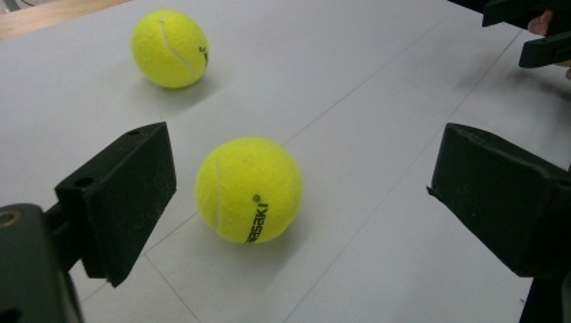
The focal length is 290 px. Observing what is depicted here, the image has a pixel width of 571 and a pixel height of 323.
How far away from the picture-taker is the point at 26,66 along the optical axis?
0.27 metres

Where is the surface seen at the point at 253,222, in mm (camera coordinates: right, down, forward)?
(-16, 33, 158)

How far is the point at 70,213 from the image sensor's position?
63 mm

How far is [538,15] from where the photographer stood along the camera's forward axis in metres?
0.30

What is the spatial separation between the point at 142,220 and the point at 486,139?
0.317 feet

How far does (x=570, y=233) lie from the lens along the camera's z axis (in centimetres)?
6.1

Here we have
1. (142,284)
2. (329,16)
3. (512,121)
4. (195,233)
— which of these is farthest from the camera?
(329,16)

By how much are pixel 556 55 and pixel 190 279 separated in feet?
1.07

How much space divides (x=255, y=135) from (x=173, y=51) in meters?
0.10

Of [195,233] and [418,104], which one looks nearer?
[195,233]

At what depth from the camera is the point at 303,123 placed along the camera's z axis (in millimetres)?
264

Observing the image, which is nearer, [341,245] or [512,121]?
[341,245]

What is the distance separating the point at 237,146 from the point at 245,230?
1.87 inches

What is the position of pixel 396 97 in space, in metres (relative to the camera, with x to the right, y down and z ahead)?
(0.118, -0.067, 0.305)

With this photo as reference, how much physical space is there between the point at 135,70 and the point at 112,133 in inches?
3.34

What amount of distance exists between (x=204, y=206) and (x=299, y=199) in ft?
0.18

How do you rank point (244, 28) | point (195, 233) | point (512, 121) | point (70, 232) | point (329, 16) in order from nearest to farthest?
point (70, 232), point (195, 233), point (512, 121), point (244, 28), point (329, 16)

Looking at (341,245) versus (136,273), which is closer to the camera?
(136,273)

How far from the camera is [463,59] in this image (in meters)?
0.37

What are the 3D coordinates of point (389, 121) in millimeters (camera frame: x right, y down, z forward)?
(102, -38, 281)

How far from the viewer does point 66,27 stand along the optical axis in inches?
12.34

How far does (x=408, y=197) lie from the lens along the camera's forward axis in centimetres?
22.7

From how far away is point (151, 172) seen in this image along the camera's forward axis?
83mm
